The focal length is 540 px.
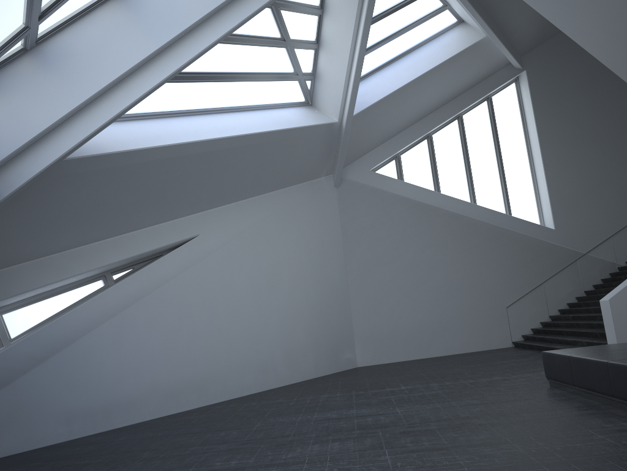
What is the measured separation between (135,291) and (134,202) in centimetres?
172

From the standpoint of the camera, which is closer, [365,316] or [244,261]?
[244,261]

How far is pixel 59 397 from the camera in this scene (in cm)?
880

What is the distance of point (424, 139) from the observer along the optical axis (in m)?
18.8

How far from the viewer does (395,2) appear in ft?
50.1

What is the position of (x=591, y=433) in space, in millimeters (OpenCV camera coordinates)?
(2878, 2053, 5627)

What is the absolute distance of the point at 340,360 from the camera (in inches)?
616

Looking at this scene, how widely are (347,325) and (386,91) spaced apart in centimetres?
710

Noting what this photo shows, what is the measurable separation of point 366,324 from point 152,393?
7.90 meters

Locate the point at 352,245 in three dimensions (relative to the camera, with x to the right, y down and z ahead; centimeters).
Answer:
(124, 30, 1700)

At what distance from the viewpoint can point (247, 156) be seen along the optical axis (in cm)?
1270

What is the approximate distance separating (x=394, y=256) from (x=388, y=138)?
3.91m

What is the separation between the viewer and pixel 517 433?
236 inches

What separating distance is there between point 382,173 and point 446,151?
8.38ft

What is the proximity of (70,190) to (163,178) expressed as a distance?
207cm

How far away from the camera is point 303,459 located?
5899 mm

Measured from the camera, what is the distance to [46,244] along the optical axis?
9.28m

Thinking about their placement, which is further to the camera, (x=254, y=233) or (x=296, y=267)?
(x=296, y=267)

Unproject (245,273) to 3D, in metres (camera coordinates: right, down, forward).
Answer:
(-1.62, 0.90, 13.02)

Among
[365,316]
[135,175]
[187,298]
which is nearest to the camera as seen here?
[135,175]

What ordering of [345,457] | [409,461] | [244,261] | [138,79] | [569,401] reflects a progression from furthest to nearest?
[244,261], [138,79], [569,401], [345,457], [409,461]

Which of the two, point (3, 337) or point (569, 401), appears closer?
point (569, 401)

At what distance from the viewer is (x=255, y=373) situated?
12.6 metres
